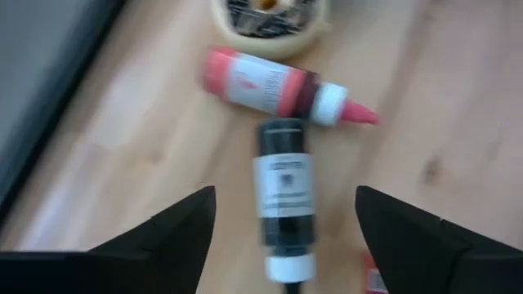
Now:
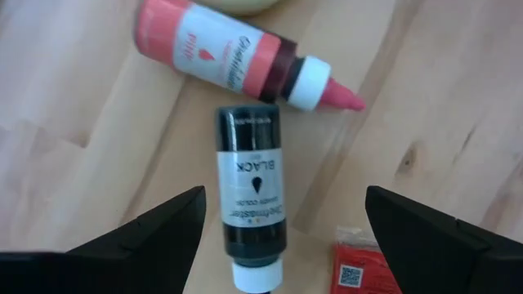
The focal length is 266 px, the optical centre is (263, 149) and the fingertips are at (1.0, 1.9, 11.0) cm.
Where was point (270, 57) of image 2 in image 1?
[297, 84]
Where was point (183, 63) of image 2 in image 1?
[233, 95]
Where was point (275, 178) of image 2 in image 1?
[304, 176]
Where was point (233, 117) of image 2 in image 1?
[267, 129]
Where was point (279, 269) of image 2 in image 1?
[311, 262]
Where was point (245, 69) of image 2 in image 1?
[278, 94]
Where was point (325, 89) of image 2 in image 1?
[344, 107]
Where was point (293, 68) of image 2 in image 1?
[316, 92]
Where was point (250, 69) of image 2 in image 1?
[282, 94]
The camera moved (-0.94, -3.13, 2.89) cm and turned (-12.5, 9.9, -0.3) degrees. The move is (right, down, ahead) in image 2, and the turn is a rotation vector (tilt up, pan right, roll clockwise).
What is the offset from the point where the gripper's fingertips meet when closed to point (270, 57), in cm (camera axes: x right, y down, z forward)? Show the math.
In image 1: (297, 84)
Lens distortion: small
Corrected for the turn = (297, 84) rotated by (12.5, -9.9, 0.3) degrees = (252, 19)
Parallax in y = 19 − 57 = -38 px
Pixels from centre = 19 − 149 = -130 px
Depth = (focal length × move down − pixels from centre × move ahead) / parallax = (266 × (-3.13) − (-130) × 2.89) / (-38) = (-832.58 − (-375.7)) / (-38) = -456.88 / (-38) = 12.0 cm
Right of the camera = (x − centre x) × depth / focal length = (270 − 263) × 12.0 / 266 = 0.3 cm
Down from the camera = (y − centre y) × depth / focal length = (57 − 149) × 12.0 / 266 = -4.2 cm
From the fingertips = (right, down, depth) − fingertips = (0.3, -4.2, 12.0) − (1.0, 1.9, 11.0) = (-0.7, -6.1, 1.0) cm
Between the fingers? no
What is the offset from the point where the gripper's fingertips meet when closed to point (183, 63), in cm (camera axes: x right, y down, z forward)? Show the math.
In image 1: (233, 95)
Lens distortion: small
Corrected for the turn = (233, 95) rotated by (12.5, -9.9, 0.3) degrees = (181, 27)
Parallax in y = 27 − 63 = -36 px
Pixels from centre = 27 − 149 = -122 px
Depth = (focal length × move down − pixels from centre × move ahead) / parallax = (266 × (-3.13) − (-122) × 2.89) / (-36) = (-832.58 − (-352.58)) / (-36) = -480 / (-36) = 13.3 cm
Right of the camera = (x − centre x) × depth / focal length = (183 − 263) × 13.3 / 266 = -4.0 cm
Down from the camera = (y − centre y) × depth / focal length = (63 − 149) × 13.3 / 266 = -4.3 cm
From the fingertips = (right, down, depth) − fingertips = (-4.0, -4.3, 13.3) − (1.0, 1.9, 11.0) = (-5.0, -6.2, 2.3) cm
Between the fingers? no
